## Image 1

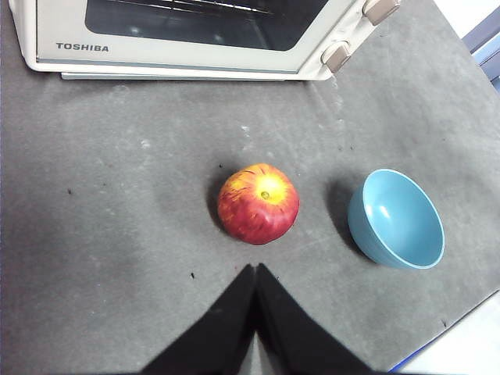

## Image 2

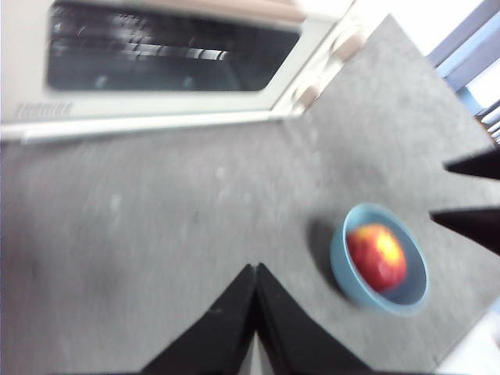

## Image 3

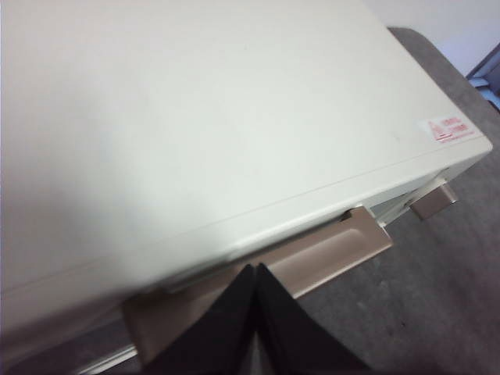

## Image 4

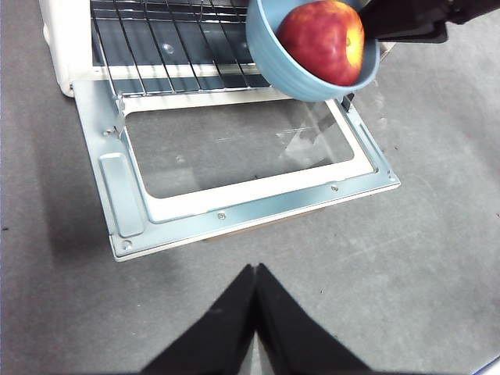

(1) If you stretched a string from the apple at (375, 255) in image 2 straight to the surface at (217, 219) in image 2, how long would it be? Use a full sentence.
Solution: The actual distance between the apple at (375, 255) in image 2 and the surface at (217, 219) in image 2 is close to 17.6 cm.
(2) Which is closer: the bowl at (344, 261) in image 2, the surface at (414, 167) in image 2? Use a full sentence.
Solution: Of the two, the bowl at (344, 261) in image 2 and the surface at (414, 167) in image 2, the one nearest the camera is the bowl at (344, 261) in image 2.
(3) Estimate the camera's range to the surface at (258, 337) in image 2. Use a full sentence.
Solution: The camera sees the surface at (258, 337) in image 2 at a depth of 14.1 cm.
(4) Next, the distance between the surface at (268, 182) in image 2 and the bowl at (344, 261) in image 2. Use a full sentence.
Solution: Taking depth into account, the surface at (268, 182) in image 2 and the bowl at (344, 261) in image 2 are 13.9 cm apart.
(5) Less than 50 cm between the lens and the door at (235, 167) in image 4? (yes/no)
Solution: Yes.
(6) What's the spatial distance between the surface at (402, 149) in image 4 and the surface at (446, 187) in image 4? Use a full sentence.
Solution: Taking depth into account, the surface at (402, 149) in image 4 and the surface at (446, 187) in image 4 are 7.6 cm apart.
